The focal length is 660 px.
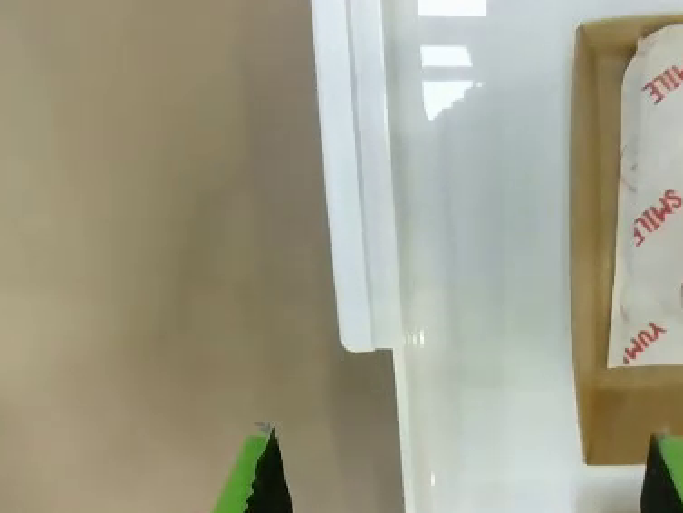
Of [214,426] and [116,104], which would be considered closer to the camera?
[116,104]

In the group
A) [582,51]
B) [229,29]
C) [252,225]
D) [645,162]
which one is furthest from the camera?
[252,225]

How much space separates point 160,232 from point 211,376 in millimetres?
58

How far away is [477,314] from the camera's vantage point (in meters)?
0.208

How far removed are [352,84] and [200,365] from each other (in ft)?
0.418

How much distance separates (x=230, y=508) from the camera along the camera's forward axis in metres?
0.112

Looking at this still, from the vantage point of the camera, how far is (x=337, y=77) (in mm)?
172

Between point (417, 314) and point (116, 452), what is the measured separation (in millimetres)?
156

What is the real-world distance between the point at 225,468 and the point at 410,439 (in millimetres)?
90

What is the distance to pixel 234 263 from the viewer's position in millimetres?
229

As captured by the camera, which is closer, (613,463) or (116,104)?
(613,463)

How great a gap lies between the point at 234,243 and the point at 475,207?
84 mm

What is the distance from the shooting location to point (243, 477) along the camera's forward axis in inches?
4.73

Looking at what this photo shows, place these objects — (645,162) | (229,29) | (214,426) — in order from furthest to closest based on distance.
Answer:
(214,426) > (229,29) > (645,162)

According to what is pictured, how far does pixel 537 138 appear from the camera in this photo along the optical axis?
0.186 metres

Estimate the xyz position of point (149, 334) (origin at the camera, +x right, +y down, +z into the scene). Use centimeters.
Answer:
(-7.5, 3.0, 24.7)

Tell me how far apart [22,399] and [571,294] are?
9.51 inches

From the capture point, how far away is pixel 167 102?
0.215 m

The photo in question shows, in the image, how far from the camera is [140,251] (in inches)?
9.29

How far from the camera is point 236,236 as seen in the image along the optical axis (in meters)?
0.225

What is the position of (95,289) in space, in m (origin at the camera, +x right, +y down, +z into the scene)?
(-0.097, 0.012, 0.246)

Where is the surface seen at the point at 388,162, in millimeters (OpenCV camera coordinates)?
(13, -26, 181)

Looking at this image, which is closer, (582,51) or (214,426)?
(582,51)
